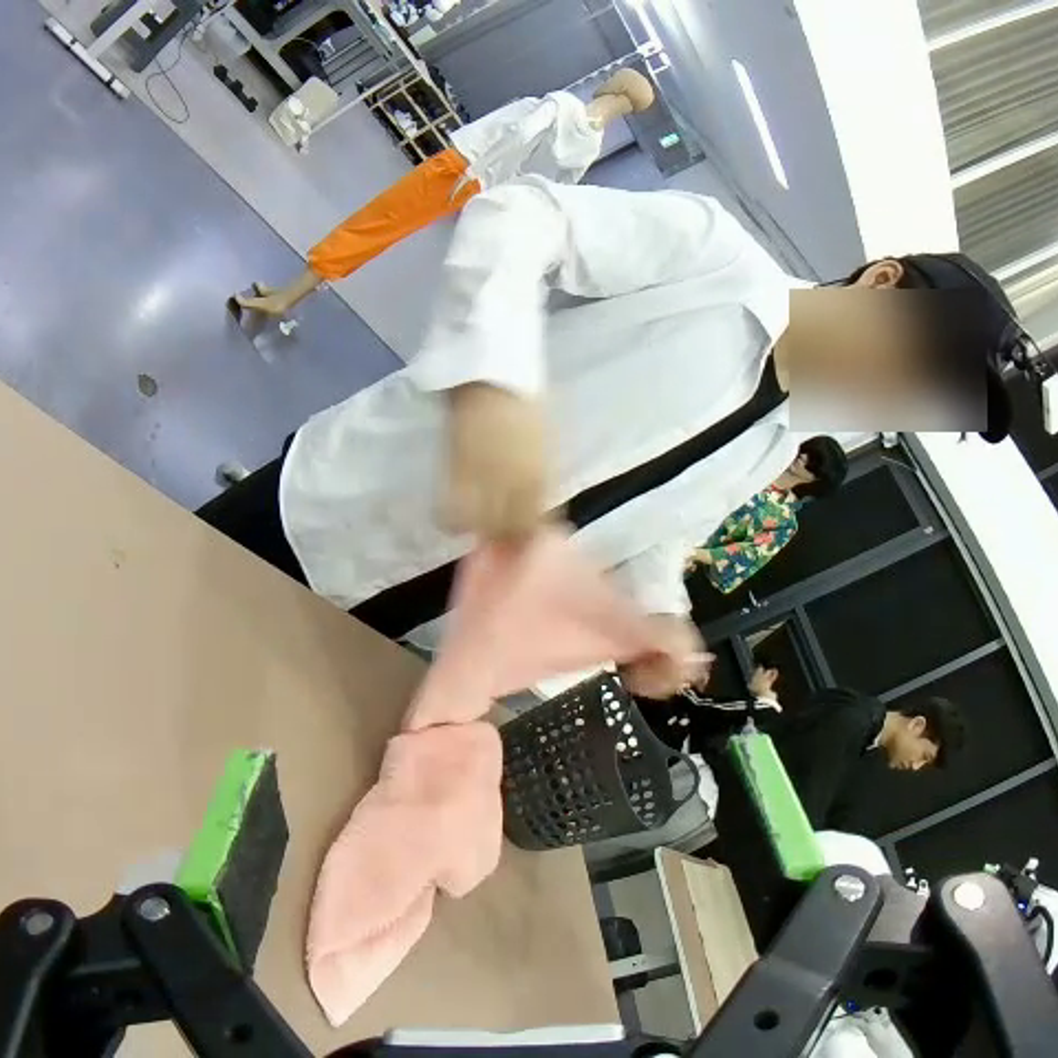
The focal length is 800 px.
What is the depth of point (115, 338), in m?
2.076
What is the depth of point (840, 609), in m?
4.208
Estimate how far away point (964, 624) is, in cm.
378.9
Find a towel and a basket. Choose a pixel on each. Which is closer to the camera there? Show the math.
Towel: pixel (430, 832), depth ≈ 75.6 cm
Basket: pixel (587, 776), depth ≈ 99.7 cm
Comparison: 75.6 < 99.7
Answer: towel
